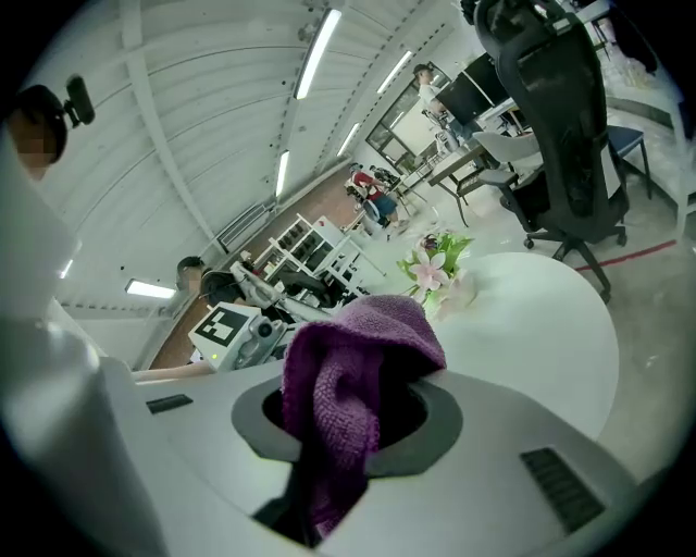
Checking: how far is pixel (433, 210) from my camera right now, in mm?
2593

The bunched purple terry cloth @ (350, 353): more than 30mm from the lens or not?
yes

what is distance between the bunched purple terry cloth @ (350, 353) and pixel (435, 172)
[mm]
1932

distance pixel (230, 190) and pixel (305, 342)
[mm]
3701

What's the spatial distance between pixel (481, 316) and pixel (433, 210), in mm?
2864

Let me check the distance from pixel (270, 358) to pixel (446, 255). [mm]
335

Camera distance of pixel (270, 358), in mm?
172

